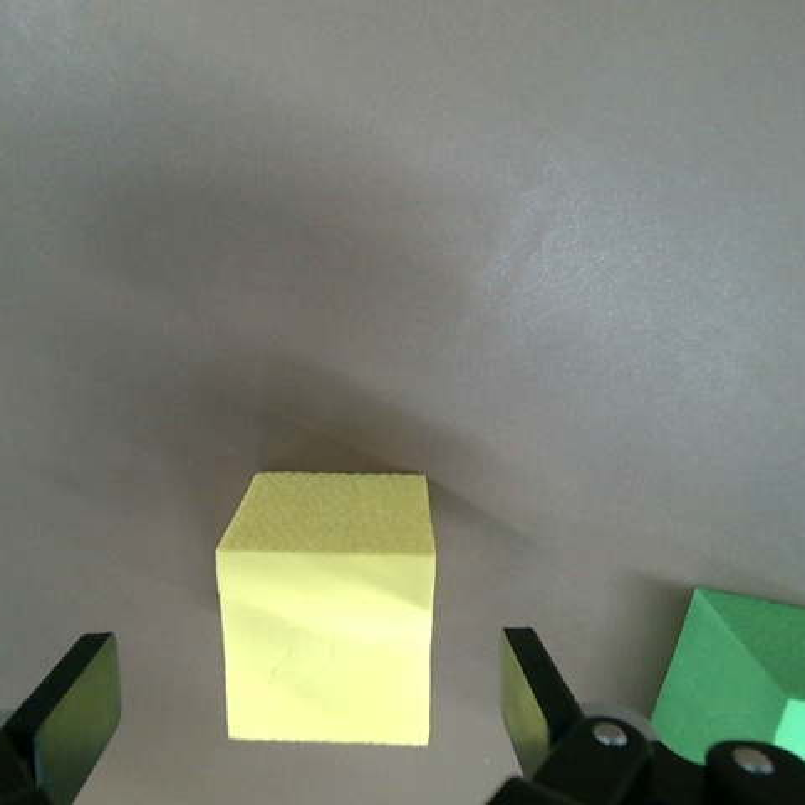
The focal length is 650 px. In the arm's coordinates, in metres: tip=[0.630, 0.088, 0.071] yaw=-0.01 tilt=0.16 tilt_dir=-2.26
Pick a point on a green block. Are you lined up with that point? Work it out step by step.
Green block: at (785, 680)
Going straight down, the gripper lands at: (319, 604)
Error right in the image ≈ 0.136 m
Error up in the image ≈ -0.029 m
Image right, in the arm's axes = (cos(yaw), sin(yaw)) = (cos(-0.01), sin(-0.01)) = (1.000, -0.010)
Image up, in the arm's axes = (-sin(yaw), cos(yaw)) = (0.010, 1.000)
Move = error right × image right + error up × image up = 0.136 × (1.000, -0.010) + (-0.029) × (0.010, 1.000) = (0.136, -0.030) m
New position = tip + move = (0.630, 0.088) + (0.136, -0.030) = (0.766, 0.058) m
Length of the move = √(0.136² + (-0.030)²) = 0.139 m
Lined up (within 0.02 m)? 0.139 ≥ 0.02, so no
